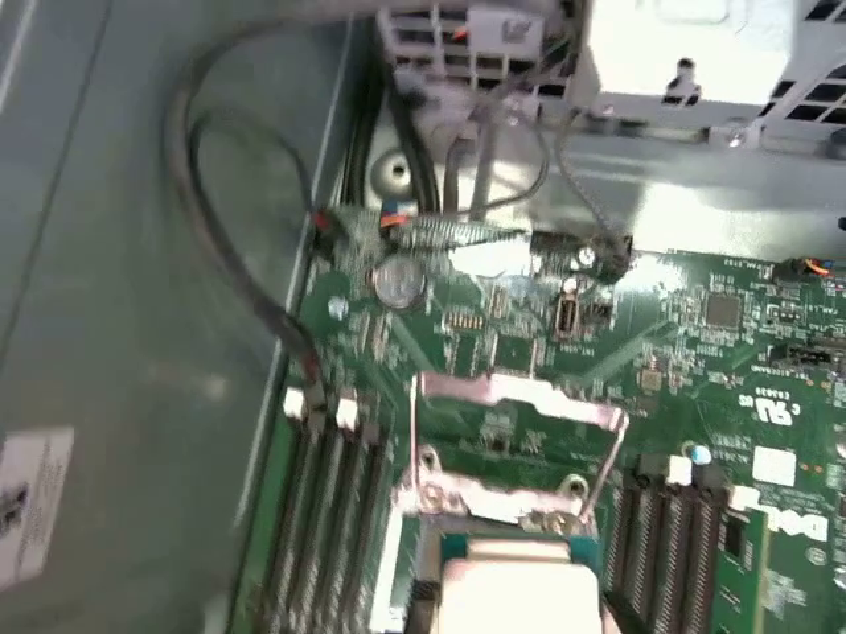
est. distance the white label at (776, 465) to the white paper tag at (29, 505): 220 mm.
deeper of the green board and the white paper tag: The green board.
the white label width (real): 15 mm.
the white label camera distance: 184 mm.
